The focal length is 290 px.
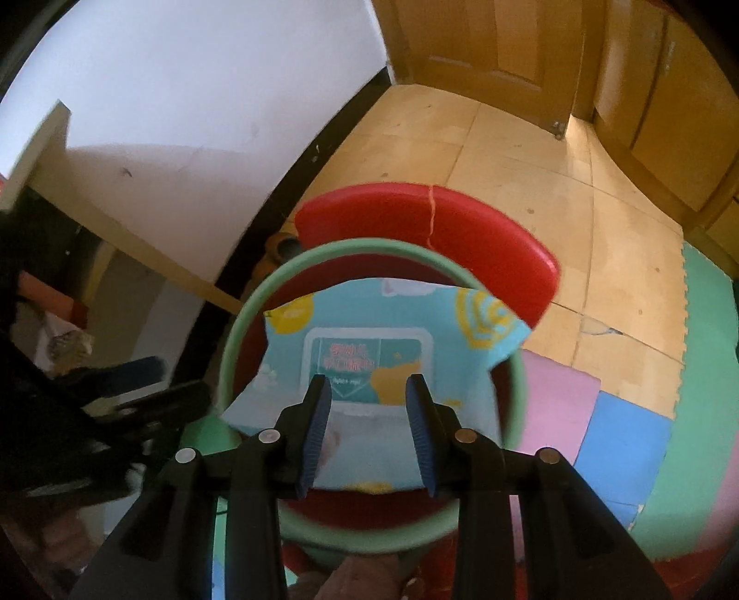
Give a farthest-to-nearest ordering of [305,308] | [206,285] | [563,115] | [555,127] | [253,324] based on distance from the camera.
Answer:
1. [555,127]
2. [563,115]
3. [206,285]
4. [253,324]
5. [305,308]

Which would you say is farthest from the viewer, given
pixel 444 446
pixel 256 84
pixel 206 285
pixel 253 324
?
pixel 256 84

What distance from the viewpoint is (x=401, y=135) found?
0.966 metres

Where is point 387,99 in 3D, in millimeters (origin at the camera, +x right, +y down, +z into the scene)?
(85, -1005, 1091)

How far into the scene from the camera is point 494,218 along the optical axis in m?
0.222

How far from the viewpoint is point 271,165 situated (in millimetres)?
808

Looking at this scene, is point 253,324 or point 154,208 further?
point 154,208

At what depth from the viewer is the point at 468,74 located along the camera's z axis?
842mm

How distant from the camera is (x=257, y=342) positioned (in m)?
0.254

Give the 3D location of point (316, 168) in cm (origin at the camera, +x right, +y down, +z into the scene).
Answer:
(-20.6, -54.5, 98.6)

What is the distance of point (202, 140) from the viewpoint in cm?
56.0

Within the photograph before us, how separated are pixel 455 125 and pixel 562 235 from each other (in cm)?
61.1

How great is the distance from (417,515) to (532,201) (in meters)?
0.891

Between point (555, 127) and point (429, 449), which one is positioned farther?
point (555, 127)

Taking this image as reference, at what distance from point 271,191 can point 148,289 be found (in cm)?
51.0

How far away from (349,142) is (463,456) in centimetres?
120.8

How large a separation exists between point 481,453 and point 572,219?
0.908 m

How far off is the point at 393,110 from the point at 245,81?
710 mm

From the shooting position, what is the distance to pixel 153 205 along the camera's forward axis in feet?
1.698

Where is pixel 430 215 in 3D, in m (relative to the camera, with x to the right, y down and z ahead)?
(0.055, -0.087, 0.249)

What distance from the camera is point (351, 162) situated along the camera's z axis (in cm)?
97.5

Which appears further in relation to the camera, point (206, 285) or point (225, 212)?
point (225, 212)

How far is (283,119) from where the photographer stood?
0.759 metres
